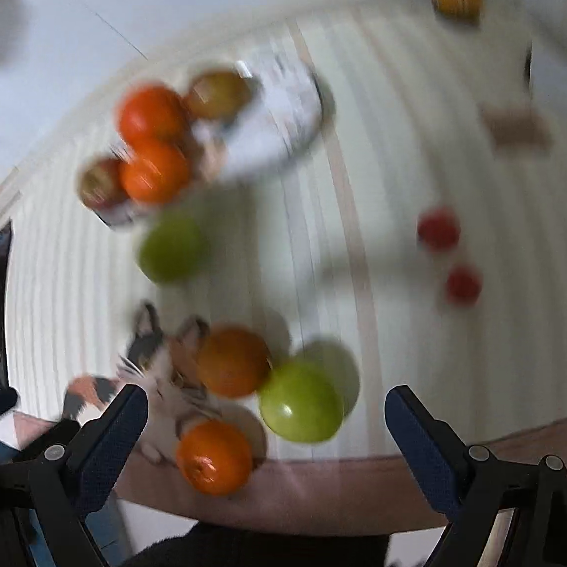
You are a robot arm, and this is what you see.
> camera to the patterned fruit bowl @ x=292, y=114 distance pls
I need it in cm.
Its depth is about 24.8 cm.
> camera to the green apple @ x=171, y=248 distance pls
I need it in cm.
Its depth is about 23.8 cm.
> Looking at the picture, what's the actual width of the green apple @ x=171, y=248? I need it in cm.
About 6.1 cm, judging by the image.
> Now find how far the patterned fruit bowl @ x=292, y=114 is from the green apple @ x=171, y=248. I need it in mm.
The distance is about 166 mm.
